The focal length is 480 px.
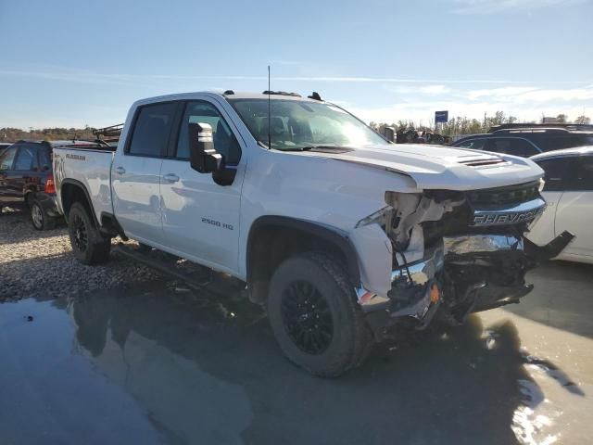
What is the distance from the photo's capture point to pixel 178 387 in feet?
11.4

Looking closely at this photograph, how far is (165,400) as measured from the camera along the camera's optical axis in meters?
3.30

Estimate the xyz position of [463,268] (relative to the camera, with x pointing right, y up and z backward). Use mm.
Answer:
(1201, -329, -3465)

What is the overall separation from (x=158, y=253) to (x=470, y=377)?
12.7 feet

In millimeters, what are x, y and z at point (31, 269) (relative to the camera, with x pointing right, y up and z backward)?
(-3565, -628, -6477)

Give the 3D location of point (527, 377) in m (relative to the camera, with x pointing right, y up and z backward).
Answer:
(1.68, -1.13, -3.50)

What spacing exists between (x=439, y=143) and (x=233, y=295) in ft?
37.6

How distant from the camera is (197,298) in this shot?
17.6ft

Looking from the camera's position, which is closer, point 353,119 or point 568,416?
point 568,416

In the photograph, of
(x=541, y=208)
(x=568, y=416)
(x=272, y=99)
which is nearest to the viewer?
(x=568, y=416)

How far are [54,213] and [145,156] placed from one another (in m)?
5.09

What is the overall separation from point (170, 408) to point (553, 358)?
2.92 metres

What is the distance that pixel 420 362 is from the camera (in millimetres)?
3760

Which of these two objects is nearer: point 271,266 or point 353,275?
point 353,275

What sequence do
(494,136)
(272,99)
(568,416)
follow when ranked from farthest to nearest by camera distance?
(494,136), (272,99), (568,416)

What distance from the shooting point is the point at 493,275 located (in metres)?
3.64

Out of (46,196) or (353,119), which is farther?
(46,196)

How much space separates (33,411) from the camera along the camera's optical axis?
320cm

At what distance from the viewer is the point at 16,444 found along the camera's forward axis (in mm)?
2854

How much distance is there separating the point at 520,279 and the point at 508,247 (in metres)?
0.46

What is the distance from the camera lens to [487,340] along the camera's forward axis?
4102mm

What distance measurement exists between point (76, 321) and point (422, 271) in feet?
11.5

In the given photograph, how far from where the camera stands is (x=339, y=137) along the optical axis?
4395 mm
